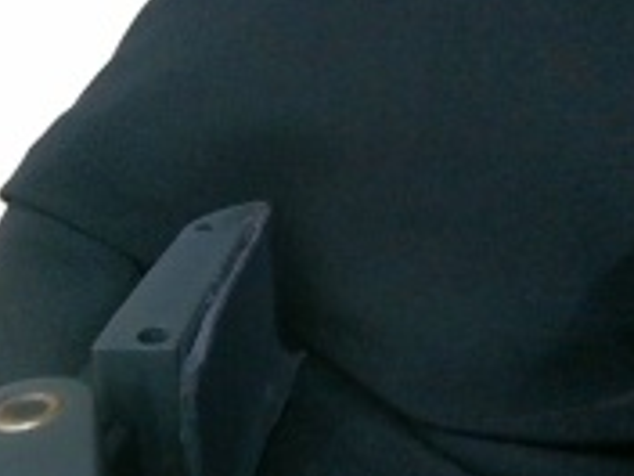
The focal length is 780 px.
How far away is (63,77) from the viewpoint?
0.176 m

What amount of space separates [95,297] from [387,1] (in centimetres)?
8.4

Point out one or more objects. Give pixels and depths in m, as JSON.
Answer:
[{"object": "black cloth", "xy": [538, 52], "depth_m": 0.156}]

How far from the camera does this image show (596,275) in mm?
122

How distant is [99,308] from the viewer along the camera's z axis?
126 mm

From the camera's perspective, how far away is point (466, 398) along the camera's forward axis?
0.120 metres

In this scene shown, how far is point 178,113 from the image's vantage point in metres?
0.143

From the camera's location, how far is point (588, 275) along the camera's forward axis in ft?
0.403

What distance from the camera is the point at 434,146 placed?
13.8 cm

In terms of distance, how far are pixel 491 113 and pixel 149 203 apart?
64 mm

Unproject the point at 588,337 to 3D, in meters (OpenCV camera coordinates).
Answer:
(0.043, 0.015, 0.119)

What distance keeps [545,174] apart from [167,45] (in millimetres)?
76

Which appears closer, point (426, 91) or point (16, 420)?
point (16, 420)

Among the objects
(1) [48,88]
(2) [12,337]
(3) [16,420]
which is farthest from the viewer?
(1) [48,88]

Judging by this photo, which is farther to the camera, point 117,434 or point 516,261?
point 516,261

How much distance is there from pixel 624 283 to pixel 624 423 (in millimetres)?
23

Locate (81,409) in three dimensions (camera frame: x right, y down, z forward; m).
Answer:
(-0.021, 0.015, 0.073)

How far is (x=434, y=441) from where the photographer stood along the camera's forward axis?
116mm
